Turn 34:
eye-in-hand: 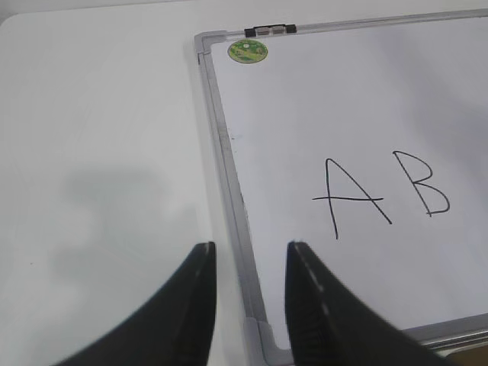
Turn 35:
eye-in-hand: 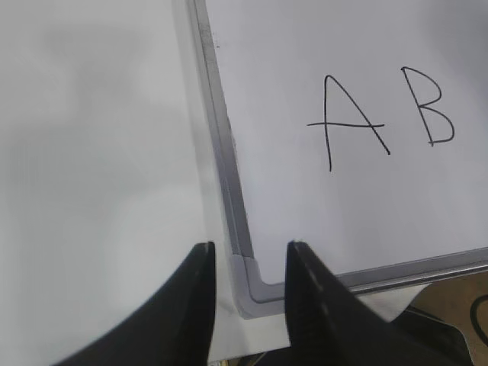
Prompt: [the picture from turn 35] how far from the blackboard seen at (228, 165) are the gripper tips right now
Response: 20.5 centimeters.

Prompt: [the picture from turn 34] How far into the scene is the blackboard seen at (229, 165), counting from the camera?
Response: 39.8 centimeters.

